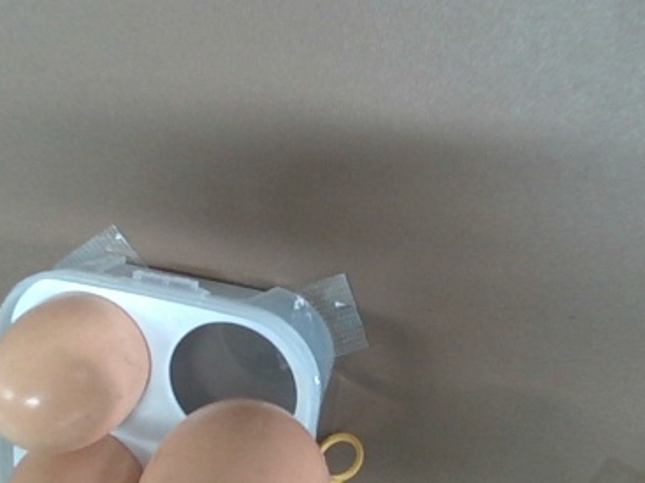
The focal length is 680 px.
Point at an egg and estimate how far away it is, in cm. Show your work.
Pixel: (65, 374)
Endpoints: (3, 436), (126, 313)
Span in the image = √((126 - 3)² + (436 - 313)²) = 174 px
Actual span ≈ 4.5 cm
Depth = focal length × actual span / span in the image = 680 × 4.5 / 174 = 17.6 cm
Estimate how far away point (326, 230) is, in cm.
21.1
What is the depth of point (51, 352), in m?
0.17
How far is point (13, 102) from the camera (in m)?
0.22
